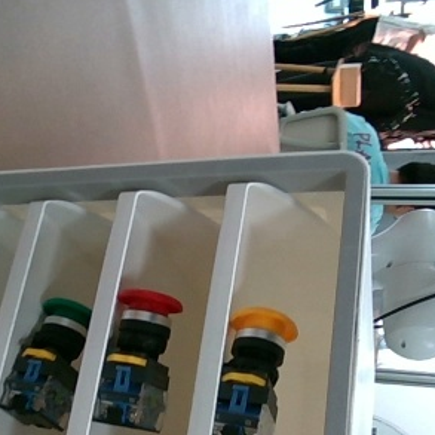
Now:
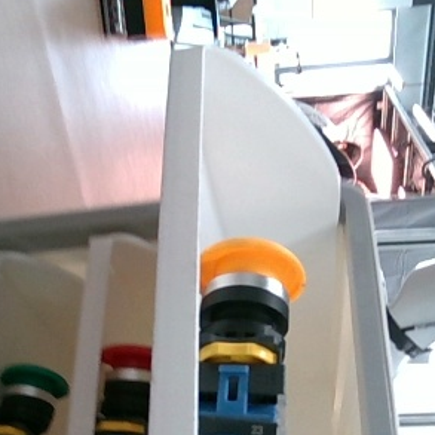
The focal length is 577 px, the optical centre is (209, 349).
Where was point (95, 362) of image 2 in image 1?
[112, 302]
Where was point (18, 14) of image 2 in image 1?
out of view
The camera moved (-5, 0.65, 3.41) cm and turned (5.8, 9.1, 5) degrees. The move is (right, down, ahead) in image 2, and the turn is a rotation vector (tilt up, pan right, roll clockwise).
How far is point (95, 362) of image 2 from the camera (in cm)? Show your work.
In image 1: (112, 302)
Lens distortion: small
With the camera's turn undone = (112, 302) rotated by (-5.8, -9.1, -5) degrees = (13, 373)
Disparity in x = 13 − 95 = -82 px
Pixels from centre = 13 − 209 = -196 px
Depth = (focal length × move right − pixels from centre × move ahead) / disparity = (577 × (-5) − (-196) × 3.41) / (-82) = (-2885 − (-668.36)) / (-82) = -2216.64 / (-82) = 27.0 cm
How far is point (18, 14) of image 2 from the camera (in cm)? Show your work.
In image 1: out of view, so can't triangulate
Estimated depth ≈ 54.4 cm
